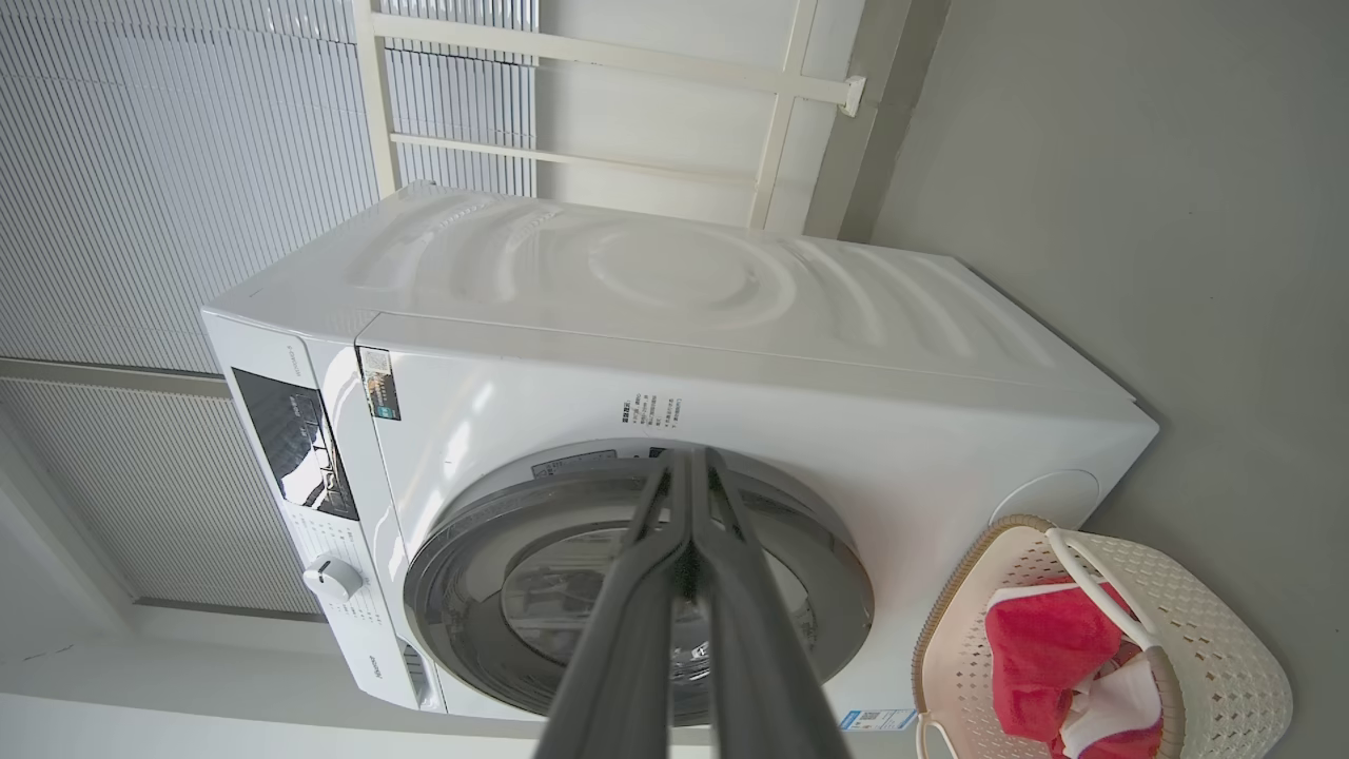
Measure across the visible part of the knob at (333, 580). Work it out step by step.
Physical span ~ 5.2 cm
Edges: (314, 561), (350, 597)
Span in pixels = sqrt((350 - 314)**2 + (597 - 561)**2) = 51 px
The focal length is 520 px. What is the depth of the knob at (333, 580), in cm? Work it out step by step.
Depth = focal length * physical span / span in pixels = 520 * 5.2 / 51 = 53.0 cm
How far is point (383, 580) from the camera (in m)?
0.52
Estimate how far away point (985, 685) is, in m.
0.54
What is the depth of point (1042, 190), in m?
0.61
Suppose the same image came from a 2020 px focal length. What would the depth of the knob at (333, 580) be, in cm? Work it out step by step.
Depth = focal length * physical span / span in pixels = 2020 * 5.2 / 51 = 206.0 cm
